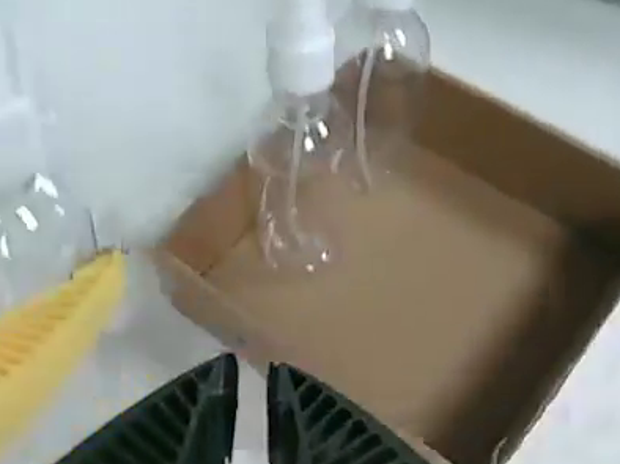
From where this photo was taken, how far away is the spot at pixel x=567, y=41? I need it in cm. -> The camera is 44.2 cm from the spot at pixel x=567, y=41.
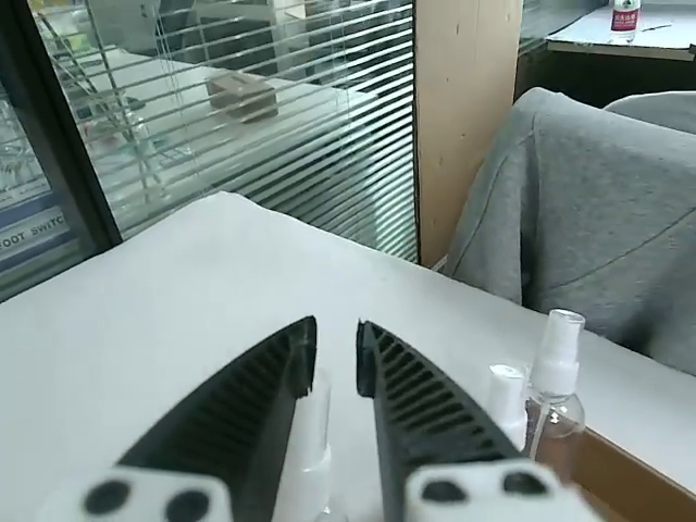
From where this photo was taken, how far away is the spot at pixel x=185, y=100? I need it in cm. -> The camera is 81.0 cm from the spot at pixel x=185, y=100.
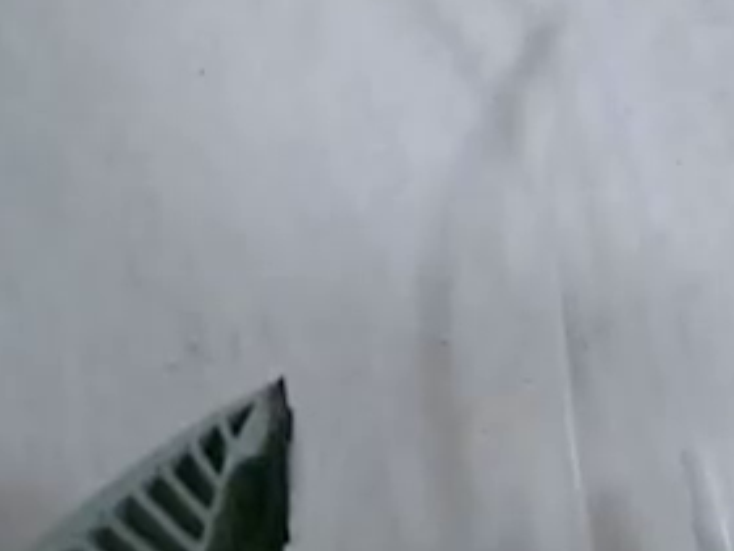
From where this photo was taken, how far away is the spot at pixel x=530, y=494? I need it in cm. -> The camera is 17.0 cm from the spot at pixel x=530, y=494.
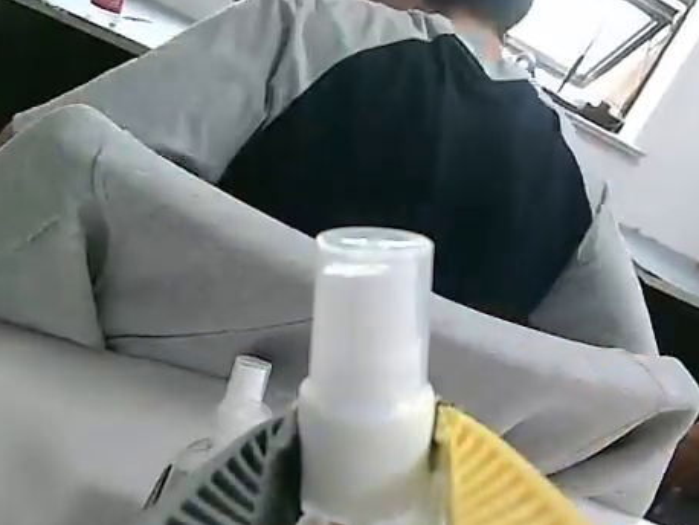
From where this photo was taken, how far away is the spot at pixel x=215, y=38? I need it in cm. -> The camera is 56.1 cm from the spot at pixel x=215, y=38.
